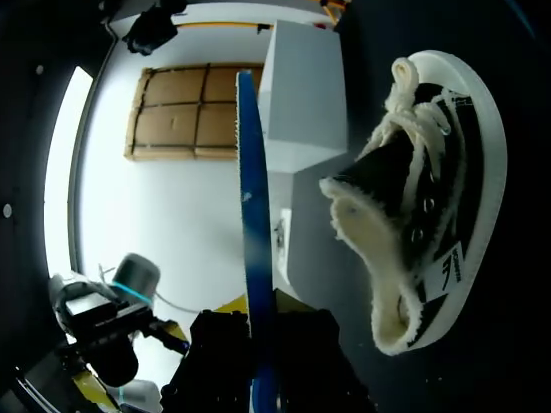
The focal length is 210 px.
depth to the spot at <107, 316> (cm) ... 16
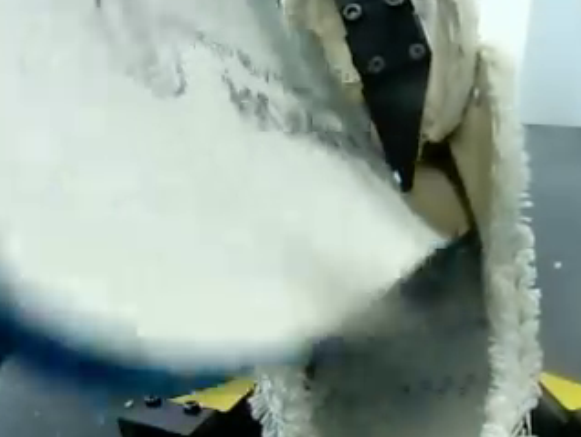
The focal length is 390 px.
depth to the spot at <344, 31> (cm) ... 11
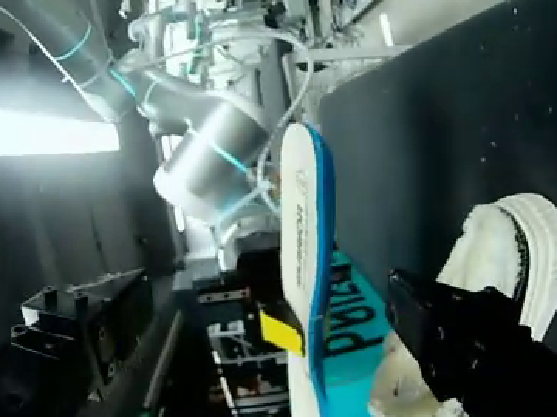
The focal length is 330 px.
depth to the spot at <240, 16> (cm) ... 343
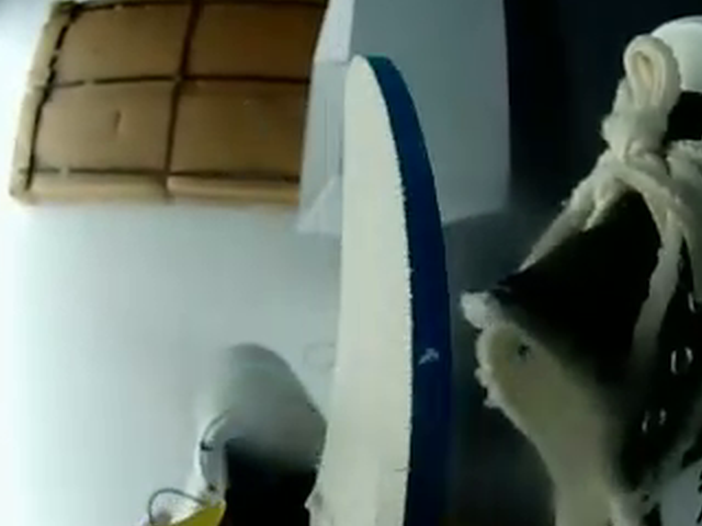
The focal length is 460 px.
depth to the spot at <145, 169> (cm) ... 139
